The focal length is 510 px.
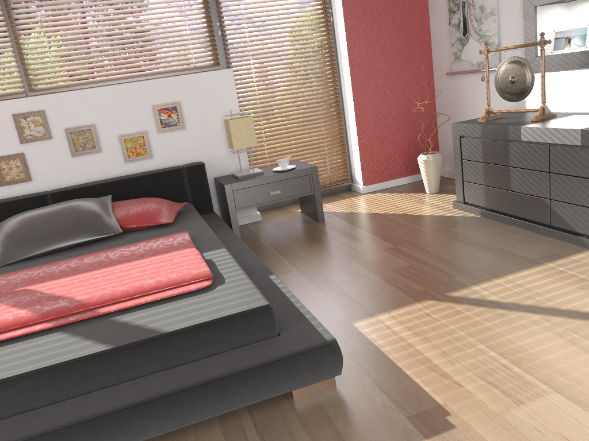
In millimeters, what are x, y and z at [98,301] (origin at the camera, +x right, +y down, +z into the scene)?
(-749, 311, 1951)

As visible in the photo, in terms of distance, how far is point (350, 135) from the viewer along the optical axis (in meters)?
4.50

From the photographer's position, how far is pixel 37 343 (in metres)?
1.77

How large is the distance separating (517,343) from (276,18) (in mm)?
3218

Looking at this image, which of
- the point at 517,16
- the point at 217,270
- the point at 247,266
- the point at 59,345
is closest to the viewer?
the point at 59,345

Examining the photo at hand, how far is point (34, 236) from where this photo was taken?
2861 mm

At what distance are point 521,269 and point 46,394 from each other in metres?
2.12

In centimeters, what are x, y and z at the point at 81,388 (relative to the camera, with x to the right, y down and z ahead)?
(-68, 54, 163)

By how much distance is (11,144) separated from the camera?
345cm

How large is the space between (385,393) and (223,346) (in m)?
0.57

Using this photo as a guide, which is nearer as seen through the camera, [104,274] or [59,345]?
[59,345]

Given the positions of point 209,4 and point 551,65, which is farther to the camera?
point 209,4

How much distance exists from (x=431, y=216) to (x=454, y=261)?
2.85 feet

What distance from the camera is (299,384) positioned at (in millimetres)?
1715

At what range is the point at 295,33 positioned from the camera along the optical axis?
4213mm

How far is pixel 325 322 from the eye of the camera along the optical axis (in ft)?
7.43

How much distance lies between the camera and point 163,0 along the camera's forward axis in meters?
3.84

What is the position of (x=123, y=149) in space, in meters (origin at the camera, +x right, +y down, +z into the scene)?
(-1.23, -0.52, 3.68)

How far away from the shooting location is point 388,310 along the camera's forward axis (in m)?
2.28

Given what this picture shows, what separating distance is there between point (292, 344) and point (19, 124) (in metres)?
2.72

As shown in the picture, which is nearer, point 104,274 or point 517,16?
point 104,274

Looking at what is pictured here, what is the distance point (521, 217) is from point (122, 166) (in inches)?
107

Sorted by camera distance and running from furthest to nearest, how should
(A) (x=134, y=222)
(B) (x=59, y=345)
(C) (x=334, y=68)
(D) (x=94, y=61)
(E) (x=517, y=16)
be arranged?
(C) (x=334, y=68), (D) (x=94, y=61), (E) (x=517, y=16), (A) (x=134, y=222), (B) (x=59, y=345)
